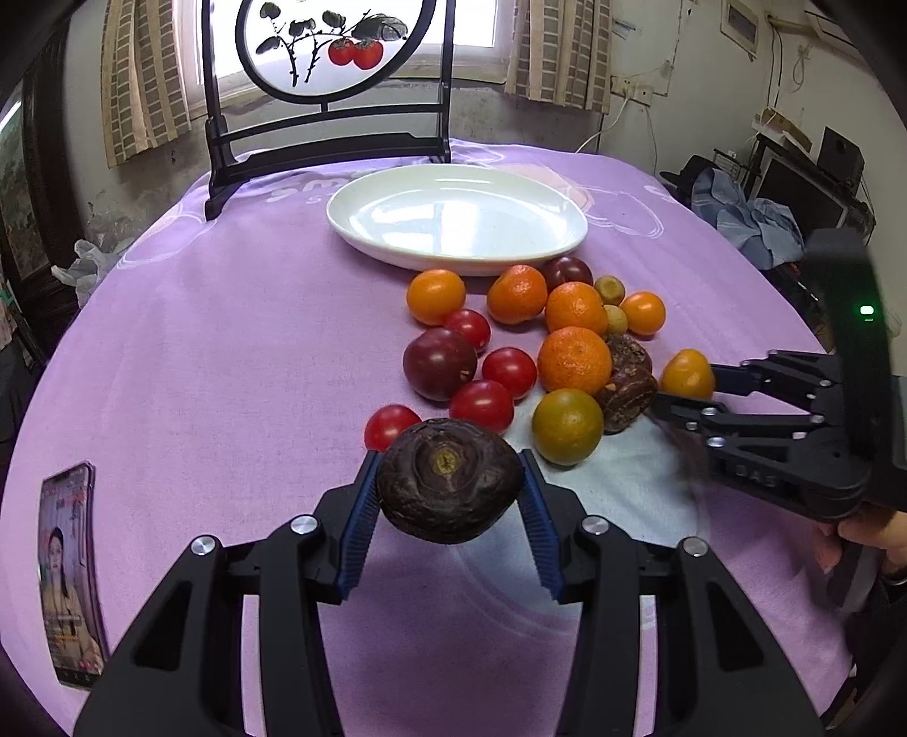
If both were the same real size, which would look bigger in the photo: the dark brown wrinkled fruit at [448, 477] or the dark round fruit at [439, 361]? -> the dark brown wrinkled fruit
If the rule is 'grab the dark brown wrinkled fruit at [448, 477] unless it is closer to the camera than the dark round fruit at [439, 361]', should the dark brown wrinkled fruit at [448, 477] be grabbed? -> no
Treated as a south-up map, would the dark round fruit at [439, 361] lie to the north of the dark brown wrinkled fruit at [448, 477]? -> no
